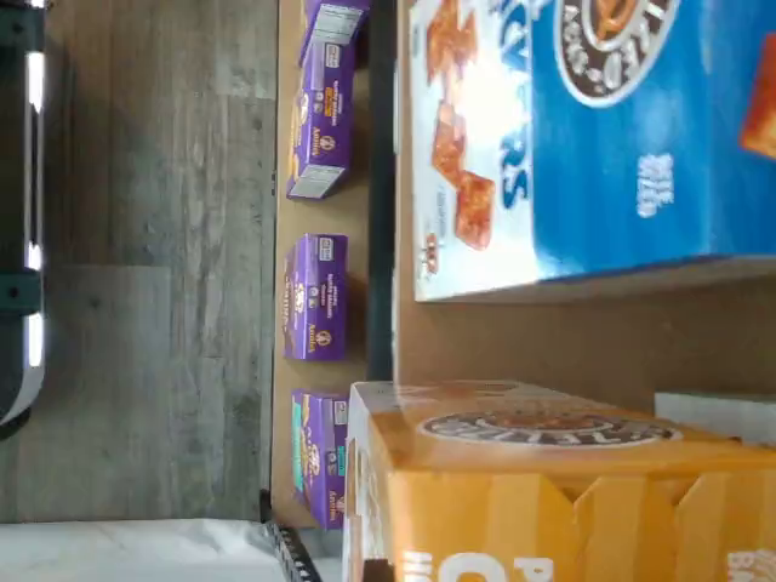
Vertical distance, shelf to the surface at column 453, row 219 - 6 centimeters
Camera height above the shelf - 33 centimeters
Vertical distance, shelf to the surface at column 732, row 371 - 0 centimeters
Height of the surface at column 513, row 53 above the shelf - 12 centimeters
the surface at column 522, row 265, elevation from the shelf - 12 centimeters
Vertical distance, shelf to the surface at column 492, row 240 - 10 centimeters
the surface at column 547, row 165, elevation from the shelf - 14 centimeters
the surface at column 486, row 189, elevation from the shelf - 10 centimeters
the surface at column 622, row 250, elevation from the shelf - 18 centimeters
